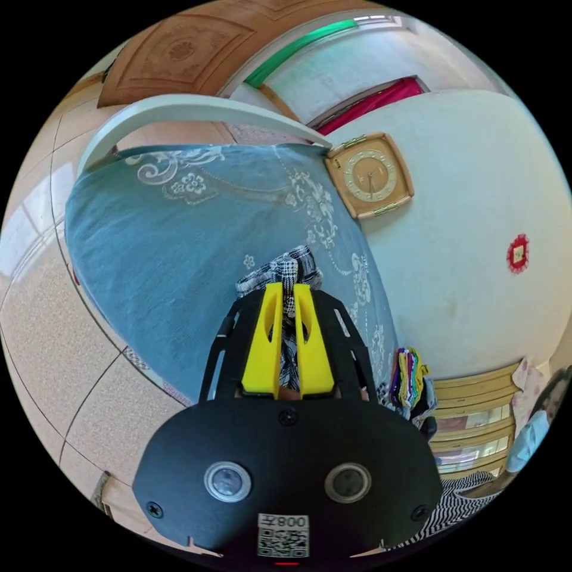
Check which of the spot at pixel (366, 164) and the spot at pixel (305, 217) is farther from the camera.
The spot at pixel (366, 164)
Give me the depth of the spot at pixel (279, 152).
407mm
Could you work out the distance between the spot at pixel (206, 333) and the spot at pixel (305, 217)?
398mm
